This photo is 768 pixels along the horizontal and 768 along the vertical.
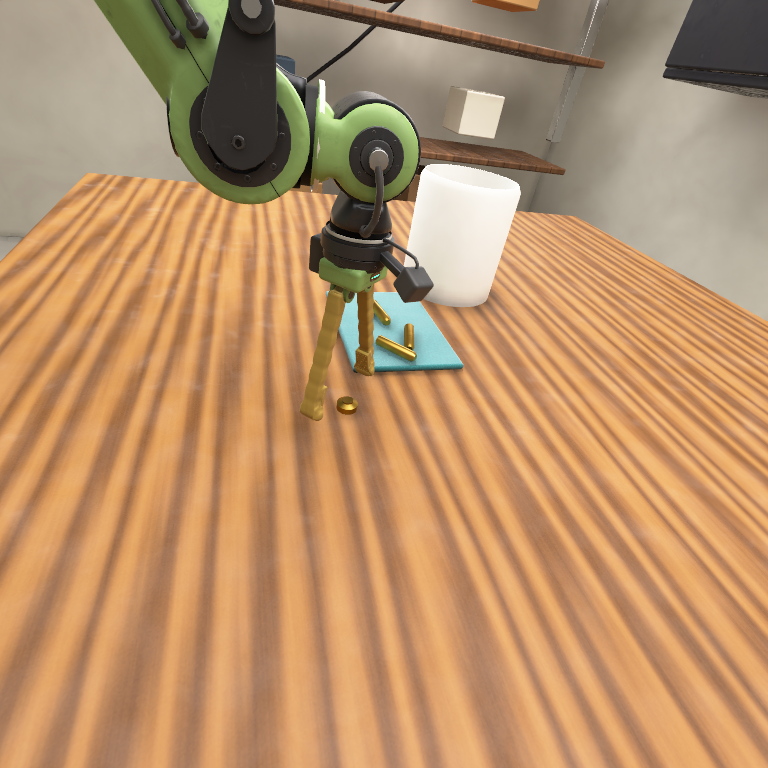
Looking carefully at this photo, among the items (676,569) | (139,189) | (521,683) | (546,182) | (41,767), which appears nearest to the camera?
(41,767)

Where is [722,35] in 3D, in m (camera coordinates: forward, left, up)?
(1.279, -0.986, 1.016)

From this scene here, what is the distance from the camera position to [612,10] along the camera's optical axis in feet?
7.795

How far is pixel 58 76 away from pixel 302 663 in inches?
111.11

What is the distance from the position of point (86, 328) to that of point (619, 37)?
298.9 cm

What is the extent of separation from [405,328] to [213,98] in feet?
1.446

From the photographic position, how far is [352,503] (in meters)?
0.433

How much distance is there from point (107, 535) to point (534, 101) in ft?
10.494

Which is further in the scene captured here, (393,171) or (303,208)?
(303,208)

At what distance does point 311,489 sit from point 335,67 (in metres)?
2.606

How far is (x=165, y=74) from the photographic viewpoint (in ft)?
0.965

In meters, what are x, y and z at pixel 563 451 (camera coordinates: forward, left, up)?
(0.544, -0.222, -0.084)

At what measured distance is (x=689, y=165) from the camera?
2.008 m

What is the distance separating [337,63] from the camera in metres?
2.320

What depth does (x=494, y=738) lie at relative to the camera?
29.7 centimetres

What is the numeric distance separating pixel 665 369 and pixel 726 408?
0.108 metres

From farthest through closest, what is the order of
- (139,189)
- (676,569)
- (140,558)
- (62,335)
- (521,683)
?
(139,189) > (62,335) > (676,569) > (140,558) > (521,683)

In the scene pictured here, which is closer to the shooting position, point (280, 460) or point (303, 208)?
point (280, 460)

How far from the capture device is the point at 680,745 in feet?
1.017

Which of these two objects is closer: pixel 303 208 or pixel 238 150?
pixel 238 150

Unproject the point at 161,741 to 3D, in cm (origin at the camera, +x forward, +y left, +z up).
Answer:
(26.9, 13.6, -21.9)

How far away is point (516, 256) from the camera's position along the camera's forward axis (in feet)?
3.687

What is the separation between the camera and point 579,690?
32.9 cm
